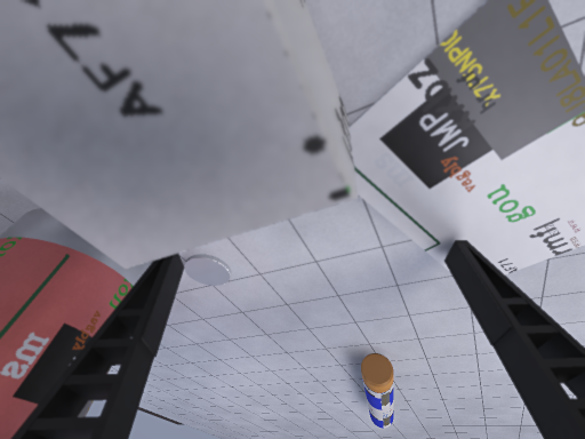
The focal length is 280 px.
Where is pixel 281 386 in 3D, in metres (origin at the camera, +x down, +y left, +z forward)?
(0.132, 0.009, 0.224)

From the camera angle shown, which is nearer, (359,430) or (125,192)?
(125,192)

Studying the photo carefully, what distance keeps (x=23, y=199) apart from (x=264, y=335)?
0.411 feet

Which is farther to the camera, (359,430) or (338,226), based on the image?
(359,430)

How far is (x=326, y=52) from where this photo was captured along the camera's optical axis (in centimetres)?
6.2

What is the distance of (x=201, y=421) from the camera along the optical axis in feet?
1.115

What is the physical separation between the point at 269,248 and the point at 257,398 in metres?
0.206

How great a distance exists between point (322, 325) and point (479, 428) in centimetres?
22.7

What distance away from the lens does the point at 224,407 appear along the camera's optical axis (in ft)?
0.935

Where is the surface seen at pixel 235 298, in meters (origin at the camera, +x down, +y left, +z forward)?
(0.039, 0.027, 0.138)

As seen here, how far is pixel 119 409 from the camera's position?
2.37 inches

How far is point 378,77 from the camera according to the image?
0.212 ft

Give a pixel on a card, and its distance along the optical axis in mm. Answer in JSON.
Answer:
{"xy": [483, 141], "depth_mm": 72}

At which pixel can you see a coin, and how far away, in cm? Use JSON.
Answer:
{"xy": [207, 270], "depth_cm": 12.0}

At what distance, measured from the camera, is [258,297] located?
0.135 metres

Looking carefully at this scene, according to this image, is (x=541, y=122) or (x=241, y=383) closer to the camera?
(x=541, y=122)

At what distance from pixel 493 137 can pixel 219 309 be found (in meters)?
0.133

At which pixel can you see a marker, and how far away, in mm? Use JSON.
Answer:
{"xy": [378, 388], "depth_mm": 154}

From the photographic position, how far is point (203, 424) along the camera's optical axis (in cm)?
35.3

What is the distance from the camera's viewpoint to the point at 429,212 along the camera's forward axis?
0.089 meters

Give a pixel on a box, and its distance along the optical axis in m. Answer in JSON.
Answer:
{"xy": [169, 119], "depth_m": 0.040}
